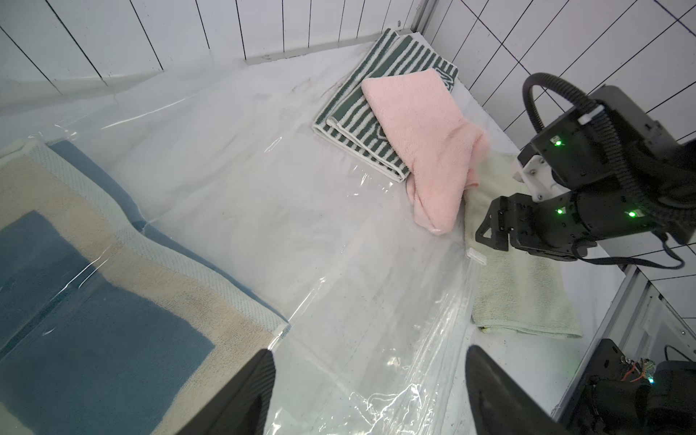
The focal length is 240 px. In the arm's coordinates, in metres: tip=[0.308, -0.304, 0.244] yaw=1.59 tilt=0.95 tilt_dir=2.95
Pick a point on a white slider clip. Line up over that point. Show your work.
White slider clip: pixel (475, 259)
Where the gripper would land: (303, 348)
Offset right in the image ≈ 0.265 m
Offset up in the image ≈ 0.122 m
Image right, in the arm's axes = (cos(yaw), sin(yaw)) = (cos(1.59), sin(1.59)) = (-0.019, 1.000)
Image up, in the arm's axes = (-sin(yaw), cos(yaw)) = (-1.000, -0.019)
Move = offset right · image right + offset up · image up = 0.265 · (-0.019, 1.000) + 0.122 · (-1.000, -0.019) = (-0.127, 0.263) m
New position = tip + move = (0.308, -0.304) + (-0.127, 0.263) = (0.181, -0.041) m
Length of the move = √((-0.127)² + 0.263²) = 0.292 m
Lined up to begin with (within 0.02 m)? 0.292 ≥ 0.02, so no
